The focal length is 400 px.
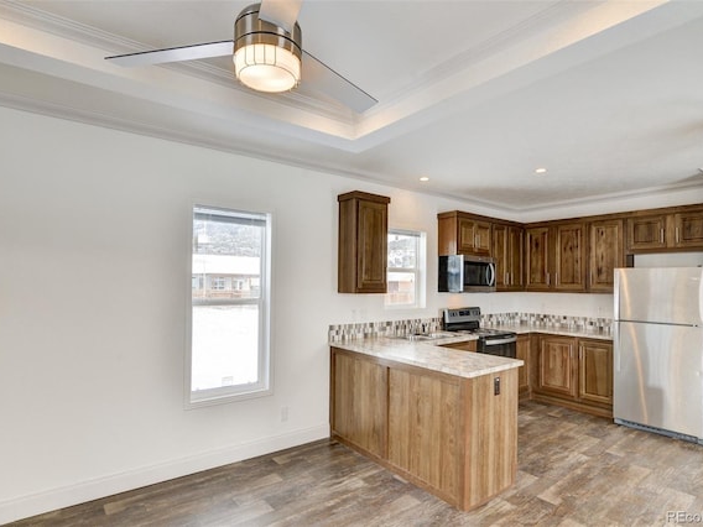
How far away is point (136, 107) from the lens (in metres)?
2.67

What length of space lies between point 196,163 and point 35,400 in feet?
6.64

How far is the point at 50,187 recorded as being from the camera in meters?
2.70

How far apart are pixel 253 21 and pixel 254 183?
2241 mm

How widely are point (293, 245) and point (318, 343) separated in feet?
3.30

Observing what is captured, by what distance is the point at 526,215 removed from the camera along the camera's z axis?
20.9 ft

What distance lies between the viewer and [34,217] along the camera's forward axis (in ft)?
8.69

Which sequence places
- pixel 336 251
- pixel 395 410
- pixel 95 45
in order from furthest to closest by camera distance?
pixel 336 251 > pixel 395 410 > pixel 95 45

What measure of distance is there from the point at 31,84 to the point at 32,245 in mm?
1005

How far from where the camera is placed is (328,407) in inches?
159

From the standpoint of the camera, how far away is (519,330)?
546 centimetres

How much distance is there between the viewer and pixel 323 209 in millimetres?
4066

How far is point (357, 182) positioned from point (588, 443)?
11.6ft

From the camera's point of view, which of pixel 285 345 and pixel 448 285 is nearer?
pixel 285 345

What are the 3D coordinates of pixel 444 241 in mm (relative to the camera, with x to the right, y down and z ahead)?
(1195, -278, 5113)

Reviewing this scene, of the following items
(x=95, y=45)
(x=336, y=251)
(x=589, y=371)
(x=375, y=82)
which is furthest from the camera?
(x=589, y=371)

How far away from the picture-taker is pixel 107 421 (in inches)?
113

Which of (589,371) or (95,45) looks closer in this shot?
(95,45)

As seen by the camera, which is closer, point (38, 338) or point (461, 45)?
point (461, 45)

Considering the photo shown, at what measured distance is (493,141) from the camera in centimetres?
334

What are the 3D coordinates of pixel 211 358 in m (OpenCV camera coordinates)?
(-1.21, 0.82, 3.44)

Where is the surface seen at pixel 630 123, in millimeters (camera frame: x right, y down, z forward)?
(2040, -1027, 2926)

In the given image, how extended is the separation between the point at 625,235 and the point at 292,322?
420 cm
